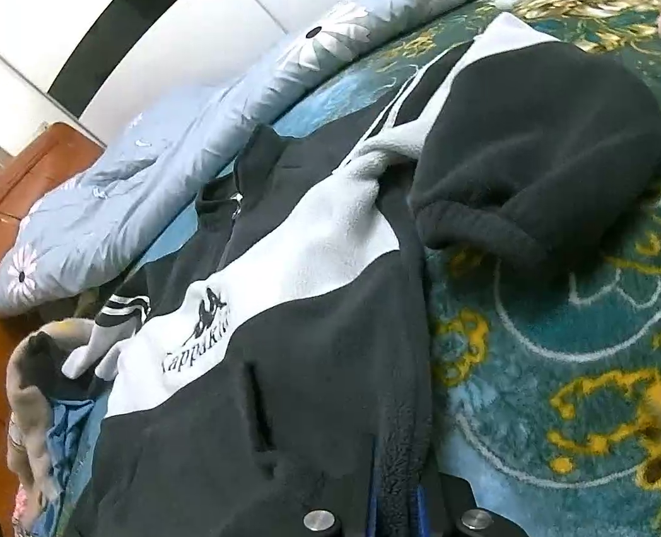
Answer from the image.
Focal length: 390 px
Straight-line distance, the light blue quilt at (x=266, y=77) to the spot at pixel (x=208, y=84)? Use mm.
approximately 1282 millimetres
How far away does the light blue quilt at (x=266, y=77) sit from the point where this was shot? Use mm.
approximately 648 millimetres
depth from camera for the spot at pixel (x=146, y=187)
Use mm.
approximately 820 millimetres
